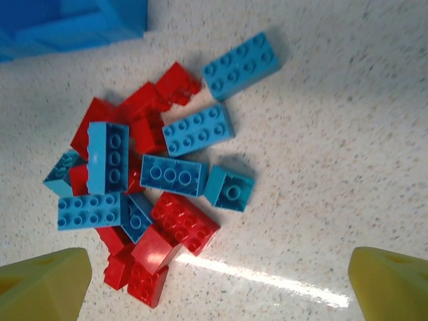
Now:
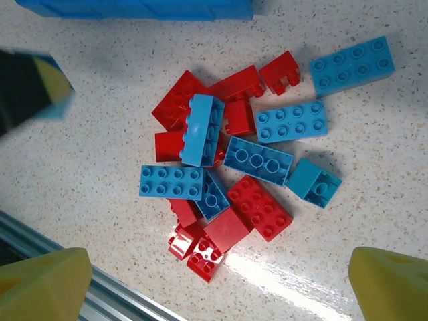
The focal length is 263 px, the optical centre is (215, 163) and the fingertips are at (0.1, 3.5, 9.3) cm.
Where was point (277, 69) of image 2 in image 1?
[169, 81]
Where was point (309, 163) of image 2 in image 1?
[218, 168]
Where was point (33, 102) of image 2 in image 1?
out of view
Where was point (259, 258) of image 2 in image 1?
[196, 274]
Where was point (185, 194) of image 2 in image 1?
[104, 221]
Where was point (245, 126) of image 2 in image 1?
[151, 143]
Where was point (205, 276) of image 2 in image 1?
[146, 302]
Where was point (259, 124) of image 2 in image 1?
[167, 138]
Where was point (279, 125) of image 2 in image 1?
[184, 135]
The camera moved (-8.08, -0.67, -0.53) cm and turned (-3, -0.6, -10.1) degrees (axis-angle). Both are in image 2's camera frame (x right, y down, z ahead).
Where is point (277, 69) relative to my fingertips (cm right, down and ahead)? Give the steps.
Match in image 1: (169, 81)
Lens distortion: small
Without the rotation = (169, 81) rotated by (3, 0.6, 10.1) degrees = (188, 59)
Disparity in x = 188 − 277 = -89 px
Pixels from centre = 188 − 215 = -27 px
Depth = (focal length × move right − pixels from centre × move ahead) ÷ disparity = (263 × (-8.08) − (-27) × (-0.53)) ÷ (-89) = (-2125.04 − 14.31) ÷ (-89) = -2139.35 ÷ (-89) = 24.0 cm
Right of the camera = (x − centre x) × depth ÷ focal length = (277 − 215) × 24.0 ÷ 263 = 5.7 cm
Down from the camera = (y − centre y) × depth ÷ focal length = (69 − 163) × 24.0 ÷ 263 = -8.6 cm
Offset = (right, down, depth) − fingertips = (5.7, -8.6, 24.0) − (0.1, 3.5, 9.3) = (5.6, -12.1, 14.7) cm
Would closing now pinch that exact spot? no
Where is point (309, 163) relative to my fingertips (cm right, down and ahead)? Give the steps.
Match in image 1: (218, 168)
Lens distortion: small
Without the rotation = (218, 168) rotated by (3, 0.6, 10.1) degrees = (221, 155)
Disparity in x = 221 − 309 = -88 px
Pixels from centre = 221 − 215 = 6 px
Depth = (focal length × move right − pixels from centre × move ahead) ÷ disparity = (263 × (-8.08) − 6 × (-0.53)) ÷ (-88) = (-2125.04 − (-3.18)) ÷ (-88) = -2121.86 ÷ (-88) = 24.1 cm
Right of the camera = (x − centre x) × depth ÷ focal length = (309 − 215) × 24.1 ÷ 263 = 8.6 cm
Down from the camera = (y − centre y) × depth ÷ focal length = (163 − 163) × 24.1 ÷ 263 = 0.0 cm
Offset = (right, down, depth) − fingertips = (8.6, 0.0, 24.1) − (0.1, 3.5, 9.3) = (8.5, -3.5, 14.8) cm
Would closing now pinch that exact spot? no
